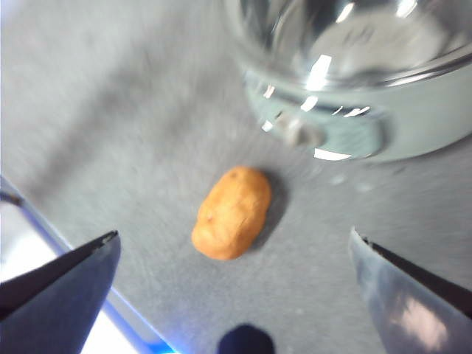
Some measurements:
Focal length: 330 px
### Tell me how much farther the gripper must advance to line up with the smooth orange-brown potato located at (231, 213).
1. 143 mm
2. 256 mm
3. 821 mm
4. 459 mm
1

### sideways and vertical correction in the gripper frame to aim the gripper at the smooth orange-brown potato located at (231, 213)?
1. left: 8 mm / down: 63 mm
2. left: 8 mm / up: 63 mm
1

